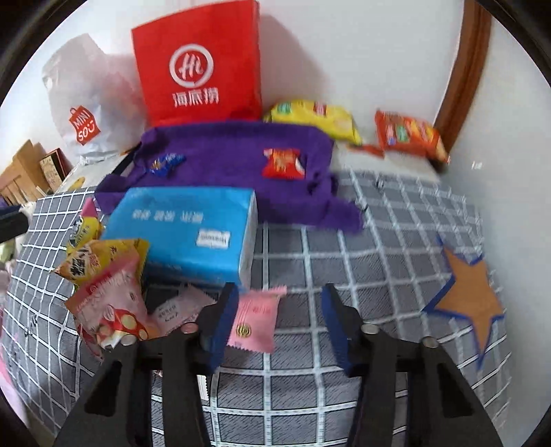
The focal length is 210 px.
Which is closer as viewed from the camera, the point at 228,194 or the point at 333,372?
the point at 333,372

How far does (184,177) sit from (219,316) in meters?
0.26

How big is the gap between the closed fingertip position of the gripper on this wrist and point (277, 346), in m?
0.07

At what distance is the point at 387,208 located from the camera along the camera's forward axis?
26.5 centimetres

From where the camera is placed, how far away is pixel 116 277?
4.52 inches

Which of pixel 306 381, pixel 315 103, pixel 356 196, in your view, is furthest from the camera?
pixel 315 103

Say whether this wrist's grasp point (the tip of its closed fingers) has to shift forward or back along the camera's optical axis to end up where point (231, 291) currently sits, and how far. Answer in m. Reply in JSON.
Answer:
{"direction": "back", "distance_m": 0.026}

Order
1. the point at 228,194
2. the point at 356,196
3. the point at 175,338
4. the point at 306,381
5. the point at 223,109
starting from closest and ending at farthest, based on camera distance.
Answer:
the point at 175,338, the point at 306,381, the point at 228,194, the point at 356,196, the point at 223,109

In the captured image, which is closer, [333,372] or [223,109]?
[333,372]

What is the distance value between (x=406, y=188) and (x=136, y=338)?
1.197 ft

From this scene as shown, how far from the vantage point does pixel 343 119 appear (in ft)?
1.21

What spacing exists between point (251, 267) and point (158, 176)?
21.9 cm

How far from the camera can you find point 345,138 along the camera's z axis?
0.36m

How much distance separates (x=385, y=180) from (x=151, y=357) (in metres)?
0.35

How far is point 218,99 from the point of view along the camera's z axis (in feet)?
1.02

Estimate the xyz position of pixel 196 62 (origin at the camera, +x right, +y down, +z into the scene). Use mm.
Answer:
(-139, -287, 250)

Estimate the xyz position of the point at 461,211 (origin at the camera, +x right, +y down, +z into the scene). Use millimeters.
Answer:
(332, -41, 281)

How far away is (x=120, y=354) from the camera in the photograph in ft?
0.17

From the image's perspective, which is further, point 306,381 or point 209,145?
point 209,145

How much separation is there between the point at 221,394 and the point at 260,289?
0.347 ft

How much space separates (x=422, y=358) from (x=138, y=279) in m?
0.18

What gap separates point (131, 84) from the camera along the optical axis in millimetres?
291

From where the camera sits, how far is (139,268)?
13.9cm

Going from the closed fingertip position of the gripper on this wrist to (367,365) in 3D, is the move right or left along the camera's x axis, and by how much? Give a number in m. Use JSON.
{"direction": "right", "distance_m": 0.028}

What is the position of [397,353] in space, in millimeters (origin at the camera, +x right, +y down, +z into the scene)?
(44, 44, 60)

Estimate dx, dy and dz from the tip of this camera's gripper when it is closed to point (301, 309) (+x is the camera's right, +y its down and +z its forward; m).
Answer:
(0.019, 0.033, 0.056)

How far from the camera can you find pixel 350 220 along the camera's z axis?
235mm
